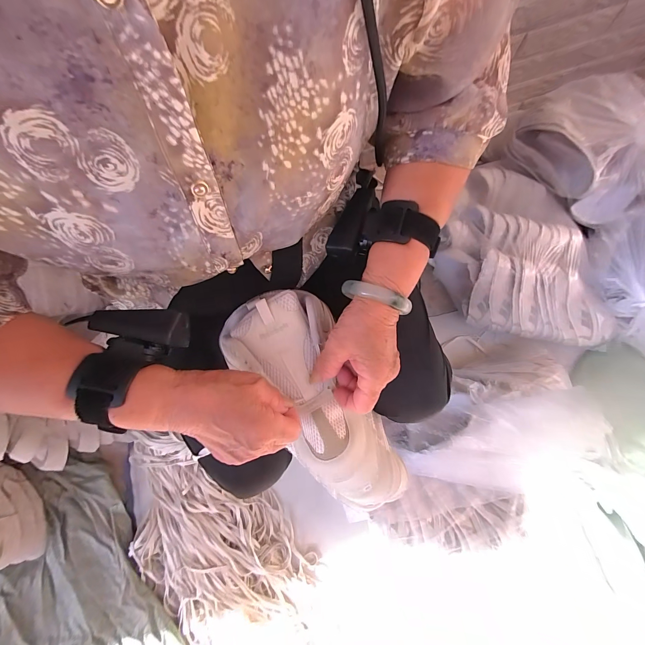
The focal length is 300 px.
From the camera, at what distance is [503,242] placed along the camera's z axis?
644mm

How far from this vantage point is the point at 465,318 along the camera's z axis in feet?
2.343

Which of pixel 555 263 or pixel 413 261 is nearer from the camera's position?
pixel 413 261

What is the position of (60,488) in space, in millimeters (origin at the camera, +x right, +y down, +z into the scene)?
(-640, 405, 721)

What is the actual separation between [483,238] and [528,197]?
17.9 centimetres

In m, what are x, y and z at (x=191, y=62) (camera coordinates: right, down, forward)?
(-0.059, -0.118, 0.134)

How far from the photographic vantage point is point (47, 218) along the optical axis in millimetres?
168

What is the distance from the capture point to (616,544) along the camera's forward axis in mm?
662

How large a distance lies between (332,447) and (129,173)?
26.5 centimetres

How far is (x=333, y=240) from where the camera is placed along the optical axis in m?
0.289

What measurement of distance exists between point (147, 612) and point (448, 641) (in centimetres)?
68.5

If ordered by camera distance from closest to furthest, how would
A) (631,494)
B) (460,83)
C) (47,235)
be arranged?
(47,235), (460,83), (631,494)

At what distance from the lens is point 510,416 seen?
0.541m

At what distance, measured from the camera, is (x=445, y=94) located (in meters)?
0.217

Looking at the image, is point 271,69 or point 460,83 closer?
point 271,69

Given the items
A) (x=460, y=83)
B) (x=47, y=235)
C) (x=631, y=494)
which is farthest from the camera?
(x=631, y=494)

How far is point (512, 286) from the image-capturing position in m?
0.631

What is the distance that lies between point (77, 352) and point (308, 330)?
0.183 meters

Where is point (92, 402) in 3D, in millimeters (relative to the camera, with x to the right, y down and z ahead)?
(-156, 54, 199)

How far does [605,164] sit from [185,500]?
1131 millimetres

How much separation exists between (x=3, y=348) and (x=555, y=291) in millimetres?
844

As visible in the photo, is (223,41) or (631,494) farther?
(631,494)

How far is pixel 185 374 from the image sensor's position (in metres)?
0.231
